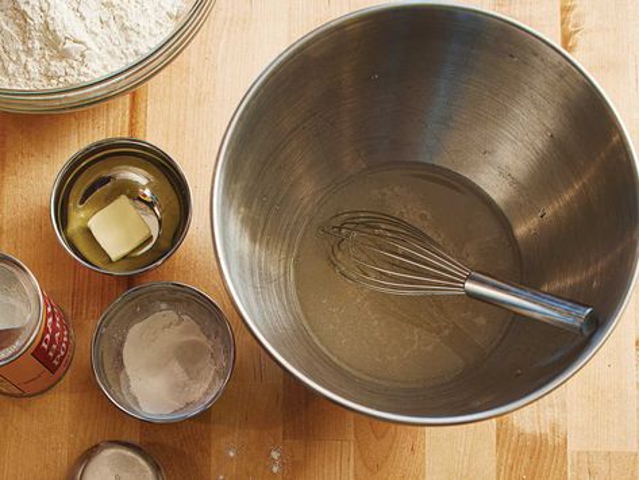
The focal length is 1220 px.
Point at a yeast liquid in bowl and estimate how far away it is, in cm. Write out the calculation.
Location: (405, 319)
Opposite edges: (368, 379), (449, 171)
Apparent size = sqrt((449 - 368)^2 + (379 - 171)^2) = 223 px
Actual size: about 14.4 cm
Depth = focal length * actual size / apparent size = 1220 * 14.4 / 223 = 78.8 cm
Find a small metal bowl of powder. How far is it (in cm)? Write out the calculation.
Location: (162, 352)
Opposite edges: (93, 368), (233, 337)
Apparent size = sqrt((233 - 93)^2 + (368 - 337)^2) = 143 px
Actual size: about 9.0 cm
Depth = focal length * actual size / apparent size = 1220 * 9.0 / 143 = 76.8 cm
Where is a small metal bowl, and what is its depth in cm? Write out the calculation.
Location: (137, 314)
Opposite edges: (93, 372), (222, 313)
Apparent size = sqrt((222 - 93)^2 + (372 - 313)^2) = 142 px
Actual size: about 8.9 cm
Depth = focal length * actual size / apparent size = 1220 * 8.9 / 142 = 76.5 cm
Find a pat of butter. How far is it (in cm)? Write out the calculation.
Location: (119, 227)
Opposite edges: (112, 202), (124, 256)
Apparent size = sqrt((124 - 112)^2 + (256 - 202)^2) = 55 px
Actual size: about 3.5 cm
Depth = focal length * actual size / apparent size = 1220 * 3.5 / 55 = 77.6 cm
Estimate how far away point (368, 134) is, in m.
0.796
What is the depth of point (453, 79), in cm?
75.9
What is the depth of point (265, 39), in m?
0.799
